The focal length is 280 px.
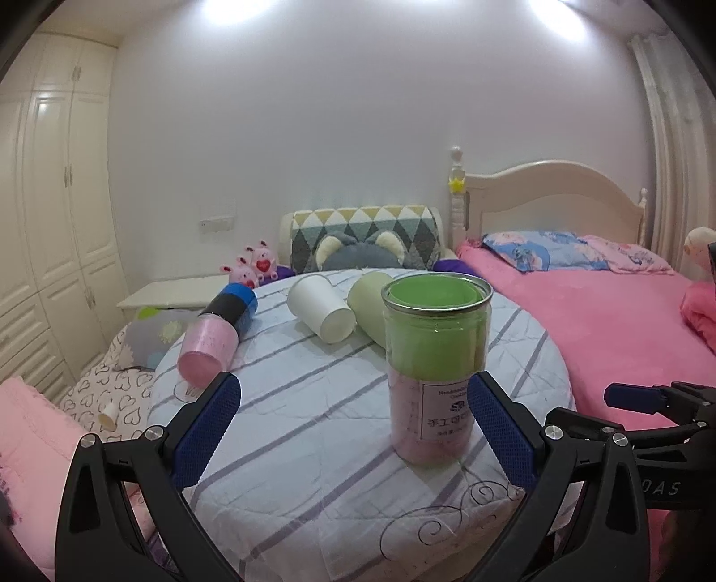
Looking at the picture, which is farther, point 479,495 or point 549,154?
point 549,154

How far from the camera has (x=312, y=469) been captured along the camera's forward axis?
178mm

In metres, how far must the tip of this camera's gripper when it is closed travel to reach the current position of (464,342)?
0.062

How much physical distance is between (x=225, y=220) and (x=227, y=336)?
4.300ft

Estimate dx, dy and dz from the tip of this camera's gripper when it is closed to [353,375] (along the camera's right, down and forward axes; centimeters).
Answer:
(0.2, 5.2, 15.8)

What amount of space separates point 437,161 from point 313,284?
1.168 meters

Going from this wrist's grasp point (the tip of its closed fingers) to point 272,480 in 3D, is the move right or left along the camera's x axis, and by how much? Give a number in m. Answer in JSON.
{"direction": "left", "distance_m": 0.060}

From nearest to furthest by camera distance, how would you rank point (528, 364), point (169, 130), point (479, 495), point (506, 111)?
point (479, 495)
point (528, 364)
point (506, 111)
point (169, 130)

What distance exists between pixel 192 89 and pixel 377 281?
65.60 inches

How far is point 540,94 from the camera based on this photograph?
98.8 cm

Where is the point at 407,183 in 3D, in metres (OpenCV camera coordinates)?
(0.274, -0.549, 1.279)

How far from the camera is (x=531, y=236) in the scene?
117.1 centimetres

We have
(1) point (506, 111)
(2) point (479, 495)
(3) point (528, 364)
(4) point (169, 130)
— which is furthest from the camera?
(4) point (169, 130)

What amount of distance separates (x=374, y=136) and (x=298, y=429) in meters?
1.326

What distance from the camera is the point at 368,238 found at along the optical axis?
3.669 feet

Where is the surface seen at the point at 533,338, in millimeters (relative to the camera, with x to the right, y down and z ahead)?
(244, 59, 311)

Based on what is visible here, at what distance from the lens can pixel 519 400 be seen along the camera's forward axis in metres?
0.216

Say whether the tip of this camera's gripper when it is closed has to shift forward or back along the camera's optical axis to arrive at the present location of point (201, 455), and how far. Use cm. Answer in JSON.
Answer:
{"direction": "back", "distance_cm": 6.3}

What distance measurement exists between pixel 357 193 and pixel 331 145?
0.911 ft

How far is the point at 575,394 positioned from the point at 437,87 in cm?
141.3

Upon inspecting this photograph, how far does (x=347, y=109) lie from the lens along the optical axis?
113.7cm

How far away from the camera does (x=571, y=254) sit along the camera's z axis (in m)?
1.007

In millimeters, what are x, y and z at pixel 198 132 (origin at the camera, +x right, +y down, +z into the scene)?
(-869, -908, 1178)

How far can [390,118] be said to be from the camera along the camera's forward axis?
3.768 ft

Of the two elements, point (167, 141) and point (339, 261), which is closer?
point (339, 261)

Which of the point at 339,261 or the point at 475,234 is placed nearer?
the point at 339,261

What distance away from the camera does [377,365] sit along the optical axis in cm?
30.5
